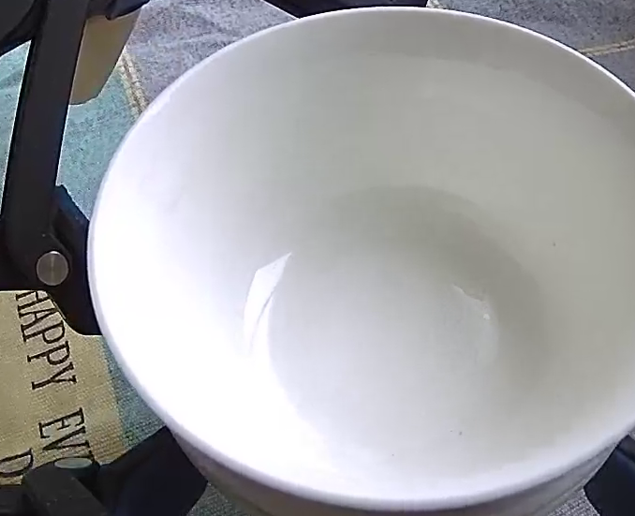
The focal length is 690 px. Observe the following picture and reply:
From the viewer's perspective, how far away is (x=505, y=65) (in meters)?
0.135

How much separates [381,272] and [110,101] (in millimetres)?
204

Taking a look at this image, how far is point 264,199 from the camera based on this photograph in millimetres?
143

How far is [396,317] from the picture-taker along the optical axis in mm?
144

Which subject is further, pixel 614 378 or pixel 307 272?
pixel 307 272

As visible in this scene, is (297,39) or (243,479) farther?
(297,39)

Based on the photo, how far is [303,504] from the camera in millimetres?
86

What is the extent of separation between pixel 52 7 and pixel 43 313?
0.138 meters

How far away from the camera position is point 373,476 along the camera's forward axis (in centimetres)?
12.4

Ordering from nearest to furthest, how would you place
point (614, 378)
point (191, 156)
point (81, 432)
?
point (614, 378), point (191, 156), point (81, 432)

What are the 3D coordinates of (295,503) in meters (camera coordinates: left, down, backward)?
(0.003, 0.032, -0.087)

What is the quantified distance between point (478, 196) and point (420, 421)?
0.050 metres

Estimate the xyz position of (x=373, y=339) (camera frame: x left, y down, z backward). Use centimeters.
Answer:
(-1.1, 1.7, -14.1)

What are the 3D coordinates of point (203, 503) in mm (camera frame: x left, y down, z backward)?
(36, 75, -203)

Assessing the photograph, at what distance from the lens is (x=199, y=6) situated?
34.3 cm

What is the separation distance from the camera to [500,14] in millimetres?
333

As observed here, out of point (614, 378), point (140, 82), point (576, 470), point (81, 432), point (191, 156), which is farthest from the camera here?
point (140, 82)

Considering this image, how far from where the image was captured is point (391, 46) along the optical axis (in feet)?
0.461

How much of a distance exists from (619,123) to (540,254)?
32 millimetres

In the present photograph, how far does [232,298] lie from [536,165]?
6.7 centimetres

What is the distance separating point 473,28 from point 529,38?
0.012m

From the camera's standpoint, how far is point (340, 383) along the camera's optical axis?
13.7 cm
